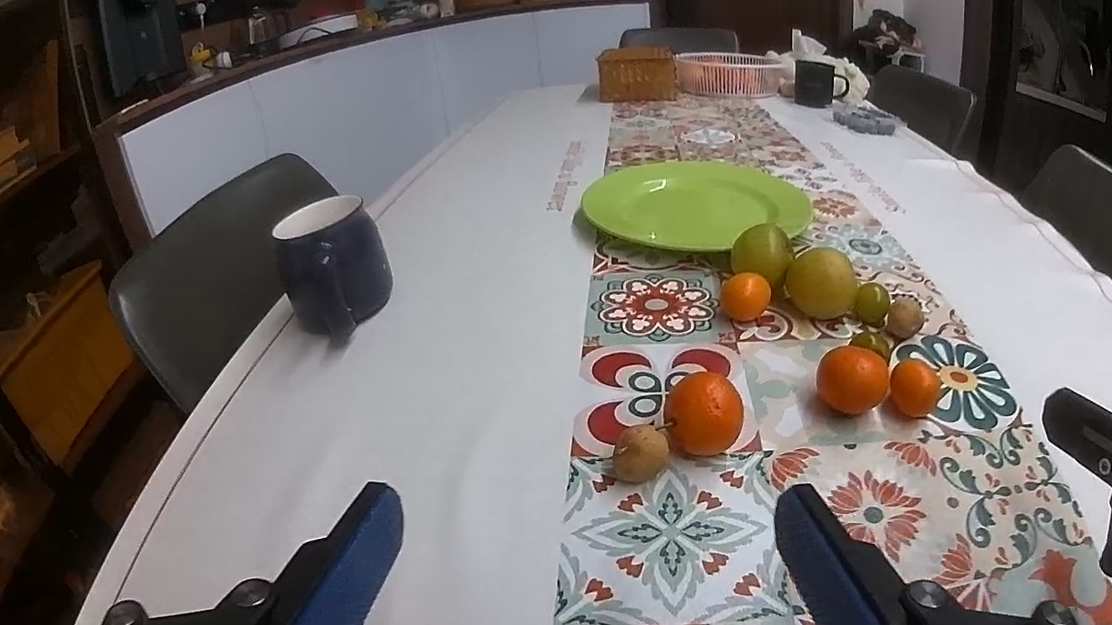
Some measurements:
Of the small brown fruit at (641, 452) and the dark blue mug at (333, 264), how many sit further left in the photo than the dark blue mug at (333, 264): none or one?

none

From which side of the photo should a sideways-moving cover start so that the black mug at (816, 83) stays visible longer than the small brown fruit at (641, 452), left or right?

left

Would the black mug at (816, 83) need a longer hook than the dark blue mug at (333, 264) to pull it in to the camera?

yes

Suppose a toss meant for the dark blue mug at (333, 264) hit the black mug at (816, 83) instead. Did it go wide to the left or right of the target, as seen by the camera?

right

